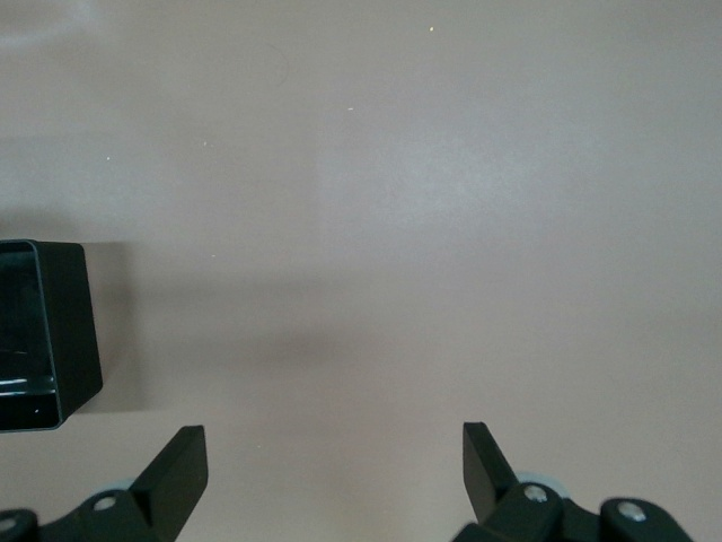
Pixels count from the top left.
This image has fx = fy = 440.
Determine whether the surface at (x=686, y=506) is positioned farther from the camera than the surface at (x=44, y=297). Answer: Yep.
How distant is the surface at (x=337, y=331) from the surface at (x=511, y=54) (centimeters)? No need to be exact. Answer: 44
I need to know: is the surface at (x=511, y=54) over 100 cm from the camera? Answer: Nope.
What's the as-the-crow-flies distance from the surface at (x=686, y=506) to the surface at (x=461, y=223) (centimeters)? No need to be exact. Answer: 54
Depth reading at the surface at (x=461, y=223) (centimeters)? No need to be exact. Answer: 60
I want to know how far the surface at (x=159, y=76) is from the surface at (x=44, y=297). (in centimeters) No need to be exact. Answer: 32
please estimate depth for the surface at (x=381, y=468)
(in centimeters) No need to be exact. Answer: 65
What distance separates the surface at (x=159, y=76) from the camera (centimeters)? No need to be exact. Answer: 59
